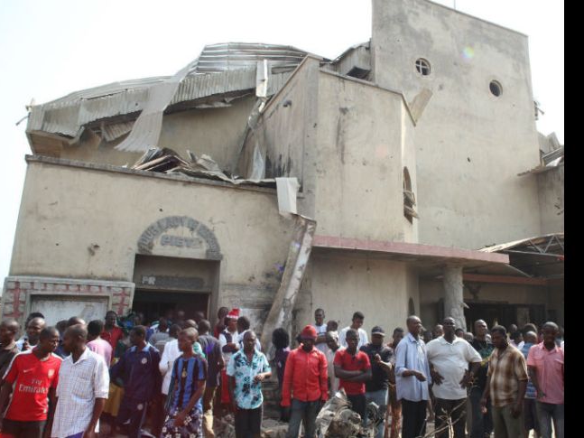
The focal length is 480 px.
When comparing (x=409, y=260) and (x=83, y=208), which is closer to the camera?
(x=83, y=208)

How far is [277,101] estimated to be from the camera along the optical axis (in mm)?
13346

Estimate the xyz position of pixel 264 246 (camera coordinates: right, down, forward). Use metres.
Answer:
(-0.61, 0.61, 10.41)

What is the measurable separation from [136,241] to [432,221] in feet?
34.6

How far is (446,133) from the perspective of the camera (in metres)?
17.2

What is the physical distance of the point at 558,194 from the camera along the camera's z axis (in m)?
18.3

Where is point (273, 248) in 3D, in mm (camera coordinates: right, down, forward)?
(-415, 648, 10461)

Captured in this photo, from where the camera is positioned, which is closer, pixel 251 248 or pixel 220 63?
pixel 251 248

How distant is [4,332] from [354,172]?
832 cm

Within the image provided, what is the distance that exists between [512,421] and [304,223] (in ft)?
17.7

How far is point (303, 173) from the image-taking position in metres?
11.0

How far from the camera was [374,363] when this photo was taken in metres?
6.38

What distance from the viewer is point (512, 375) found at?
555 centimetres

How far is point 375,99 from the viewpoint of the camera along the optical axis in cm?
1205

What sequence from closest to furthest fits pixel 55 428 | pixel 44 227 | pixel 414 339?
1. pixel 55 428
2. pixel 414 339
3. pixel 44 227

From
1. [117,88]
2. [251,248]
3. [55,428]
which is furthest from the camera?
[117,88]

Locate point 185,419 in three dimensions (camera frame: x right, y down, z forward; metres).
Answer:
(-1.09, 2.04, 4.86)

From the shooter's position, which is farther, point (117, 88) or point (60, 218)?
point (117, 88)

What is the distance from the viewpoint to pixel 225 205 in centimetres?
1020

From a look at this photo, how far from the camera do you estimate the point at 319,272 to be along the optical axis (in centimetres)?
1064

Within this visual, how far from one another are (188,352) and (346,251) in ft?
19.3

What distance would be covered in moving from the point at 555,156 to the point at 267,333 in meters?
13.5

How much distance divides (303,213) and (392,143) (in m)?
3.11
